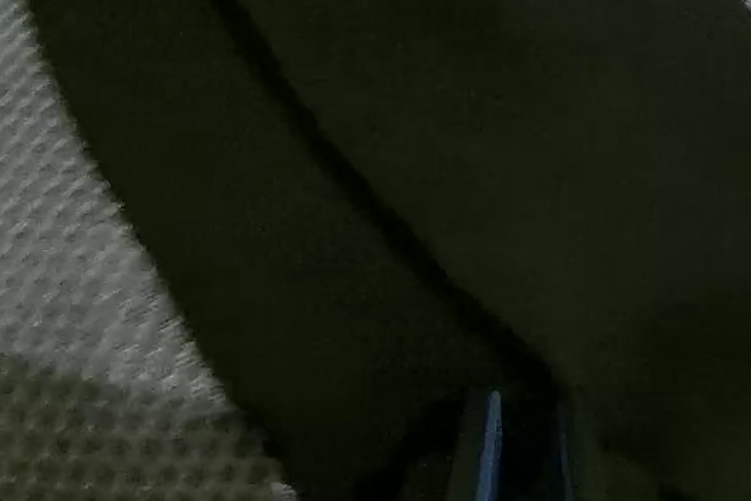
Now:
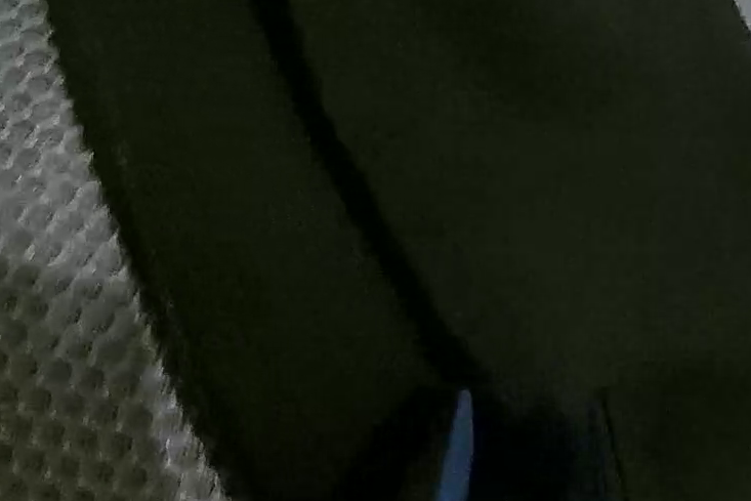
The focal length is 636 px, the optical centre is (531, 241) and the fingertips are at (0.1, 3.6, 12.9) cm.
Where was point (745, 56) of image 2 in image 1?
[720, 0]
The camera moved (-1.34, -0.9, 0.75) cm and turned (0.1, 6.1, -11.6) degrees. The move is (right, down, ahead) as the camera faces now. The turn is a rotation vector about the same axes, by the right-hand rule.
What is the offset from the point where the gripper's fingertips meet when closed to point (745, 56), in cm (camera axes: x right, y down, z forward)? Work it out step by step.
Match in image 1: (720, 0)
Lens distortion: noticeable, but triangulation still works here
Corrected for the turn = (720, 0) rotated by (-0.1, -6.1, 11.6) degrees = (691, 43)
Disparity in x = 691 - 745 = -54 px
Pixels from centre = 691 - 531 = 160 px
Depth = (focal length * move right - pixels from centre * move ahead) / disparity = (636 * (-1.34) - 160 * 0.75) / (-54) = (-852.24 - 120) / (-54) = -972.24 / (-54) = 18.0 cm
Right of the camera ~ 6.5 cm
Down from the camera ~ -5.6 cm
From the fingertips = (right, down, depth) - fingertips = (6.5, -5.6, 18.0) - (0.1, 3.6, 12.9) = (6.4, -9.2, 5.1) cm
Between the fingers? no
